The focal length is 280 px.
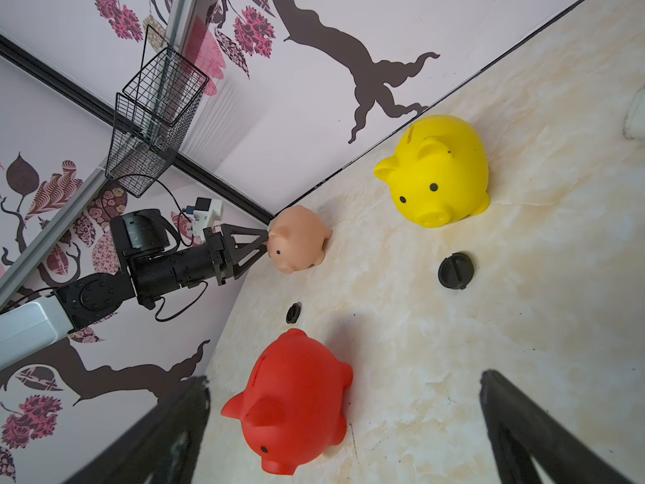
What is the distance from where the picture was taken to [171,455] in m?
0.085

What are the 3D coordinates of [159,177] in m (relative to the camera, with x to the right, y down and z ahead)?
(-0.482, -0.181, 0.874)

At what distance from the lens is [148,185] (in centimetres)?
83.1

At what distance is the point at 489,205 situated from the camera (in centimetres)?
29.2

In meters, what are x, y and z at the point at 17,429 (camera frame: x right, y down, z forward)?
(-0.592, 0.342, 0.610)

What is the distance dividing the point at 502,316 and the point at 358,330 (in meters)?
0.183

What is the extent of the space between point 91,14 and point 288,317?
716 mm

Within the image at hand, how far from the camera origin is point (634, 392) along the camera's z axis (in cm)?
15.3

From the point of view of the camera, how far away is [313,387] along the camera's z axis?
285 millimetres

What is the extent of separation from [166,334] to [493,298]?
31.46 inches

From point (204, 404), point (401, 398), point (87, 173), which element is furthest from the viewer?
point (87, 173)

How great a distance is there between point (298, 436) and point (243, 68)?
63.1 centimetres

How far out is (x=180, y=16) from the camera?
51.8cm

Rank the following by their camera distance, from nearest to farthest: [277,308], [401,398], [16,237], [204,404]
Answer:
[204,404] < [401,398] < [277,308] < [16,237]

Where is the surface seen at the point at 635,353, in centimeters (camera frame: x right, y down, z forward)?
(18.9, 6.3, 15.9)

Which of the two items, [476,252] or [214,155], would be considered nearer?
[476,252]

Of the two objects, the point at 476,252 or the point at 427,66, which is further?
the point at 427,66

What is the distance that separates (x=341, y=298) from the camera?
1.427 feet

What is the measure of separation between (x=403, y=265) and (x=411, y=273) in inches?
0.82

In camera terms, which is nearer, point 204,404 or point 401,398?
point 204,404

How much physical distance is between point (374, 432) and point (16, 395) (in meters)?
0.747

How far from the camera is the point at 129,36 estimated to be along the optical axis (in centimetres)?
62.1

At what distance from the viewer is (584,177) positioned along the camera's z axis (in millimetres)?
226
